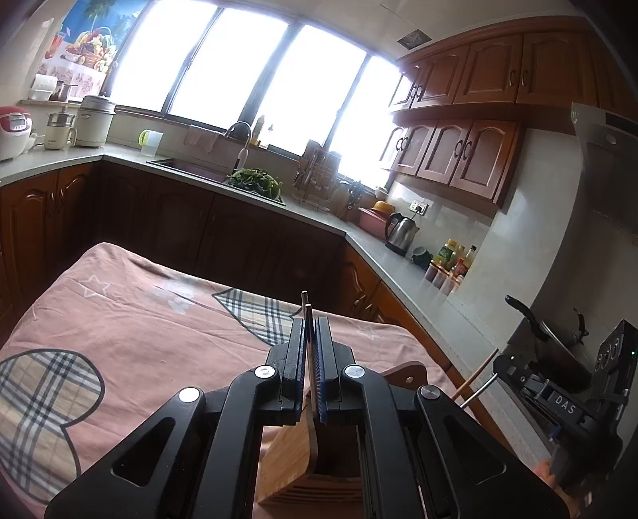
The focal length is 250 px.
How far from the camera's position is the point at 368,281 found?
1000 millimetres

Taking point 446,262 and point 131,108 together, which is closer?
point 446,262

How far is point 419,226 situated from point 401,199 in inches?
14.79

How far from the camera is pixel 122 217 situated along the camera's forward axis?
3.391 feet

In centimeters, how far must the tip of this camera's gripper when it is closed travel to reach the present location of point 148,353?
25.7

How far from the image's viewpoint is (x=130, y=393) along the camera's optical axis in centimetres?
19.5

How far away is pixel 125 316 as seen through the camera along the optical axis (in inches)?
11.25

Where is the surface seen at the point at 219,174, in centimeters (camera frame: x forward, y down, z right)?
(143.9, -56.1, -55.7)

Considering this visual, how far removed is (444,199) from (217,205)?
135.7 centimetres

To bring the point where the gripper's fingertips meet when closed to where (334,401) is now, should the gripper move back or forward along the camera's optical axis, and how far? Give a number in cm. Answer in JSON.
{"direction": "back", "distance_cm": 6.2}

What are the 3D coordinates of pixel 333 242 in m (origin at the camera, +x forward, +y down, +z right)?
(1.324, -0.105, 0.145)

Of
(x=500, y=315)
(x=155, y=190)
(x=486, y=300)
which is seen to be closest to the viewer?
(x=500, y=315)

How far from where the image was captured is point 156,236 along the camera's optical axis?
1.13m

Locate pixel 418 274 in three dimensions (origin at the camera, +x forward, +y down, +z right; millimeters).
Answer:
(1150, 60, 563)

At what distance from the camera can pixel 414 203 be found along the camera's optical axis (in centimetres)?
167.9

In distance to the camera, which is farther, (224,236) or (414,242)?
(414,242)

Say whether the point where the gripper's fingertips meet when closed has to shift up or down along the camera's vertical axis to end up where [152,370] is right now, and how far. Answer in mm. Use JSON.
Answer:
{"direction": "down", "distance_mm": 100}

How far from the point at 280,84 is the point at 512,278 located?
1940 millimetres

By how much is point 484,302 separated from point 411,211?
1.07 metres

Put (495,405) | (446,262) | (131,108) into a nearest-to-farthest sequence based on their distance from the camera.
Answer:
(495,405) → (446,262) → (131,108)

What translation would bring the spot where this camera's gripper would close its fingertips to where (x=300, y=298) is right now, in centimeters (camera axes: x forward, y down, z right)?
(130.5, 17.6, -4.0)

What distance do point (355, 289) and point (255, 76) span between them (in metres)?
1.72

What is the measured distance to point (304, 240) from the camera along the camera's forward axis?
1295 mm

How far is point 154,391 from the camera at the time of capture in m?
0.22

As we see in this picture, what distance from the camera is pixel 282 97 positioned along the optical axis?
1.60 m

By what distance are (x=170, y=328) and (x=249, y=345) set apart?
0.416ft

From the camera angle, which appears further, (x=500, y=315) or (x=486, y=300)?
(x=486, y=300)
